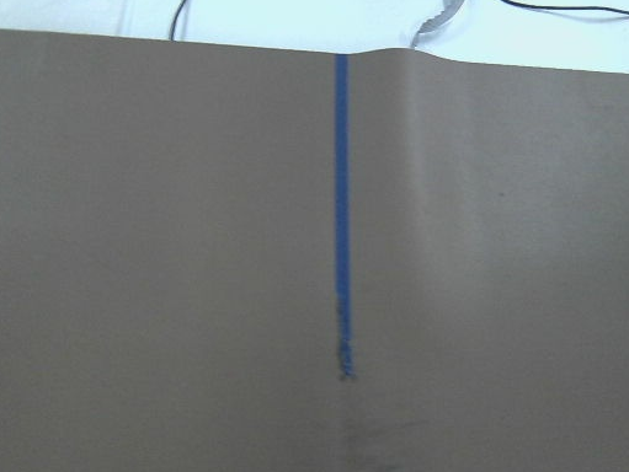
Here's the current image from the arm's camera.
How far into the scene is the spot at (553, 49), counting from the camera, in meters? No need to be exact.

Around 0.61 m.

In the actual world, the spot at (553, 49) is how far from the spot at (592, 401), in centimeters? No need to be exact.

Around 39 cm.

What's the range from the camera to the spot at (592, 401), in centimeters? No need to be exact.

Around 38 cm.

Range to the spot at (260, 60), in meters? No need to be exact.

Around 0.46 m.

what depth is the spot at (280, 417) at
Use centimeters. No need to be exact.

Around 37 cm.

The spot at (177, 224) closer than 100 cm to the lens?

Yes.

